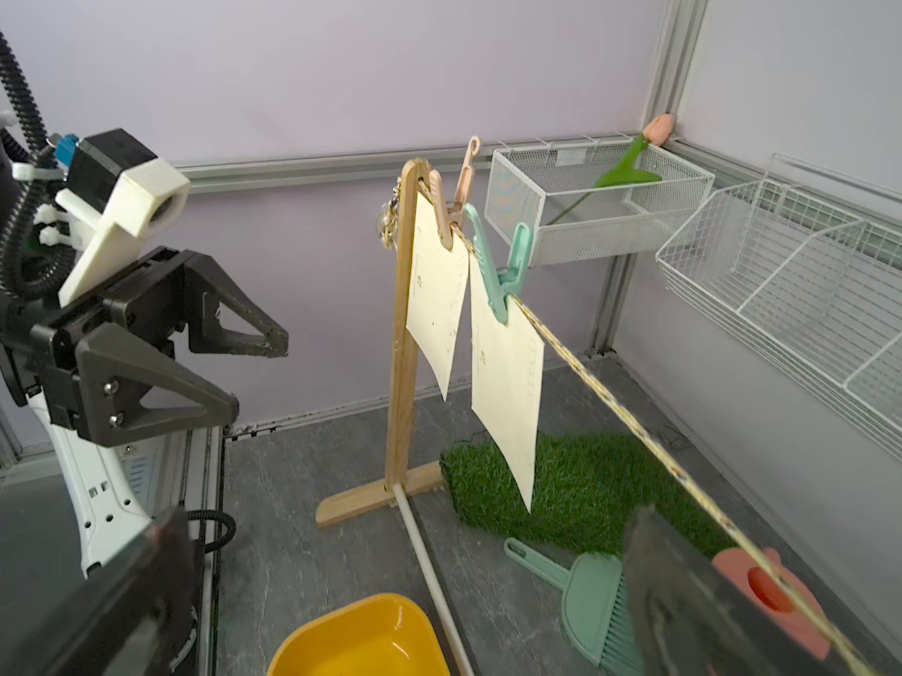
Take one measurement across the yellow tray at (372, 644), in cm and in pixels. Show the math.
Real size ≈ 15.5 cm
Opposite edges: (280, 647), (439, 647)
Size in the image = 439 − 280 = 159 px
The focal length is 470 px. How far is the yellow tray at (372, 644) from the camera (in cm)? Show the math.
Distance = focal length × real size / size in the image = 470 × 15.5 / 159 = 45.8 cm
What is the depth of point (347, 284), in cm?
72.1
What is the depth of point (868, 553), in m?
0.539
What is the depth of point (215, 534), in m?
0.602
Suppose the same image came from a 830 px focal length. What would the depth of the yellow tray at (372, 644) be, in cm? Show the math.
Distance = focal length × real size / size in the image = 830 × 15.5 / 159 = 80.9 cm
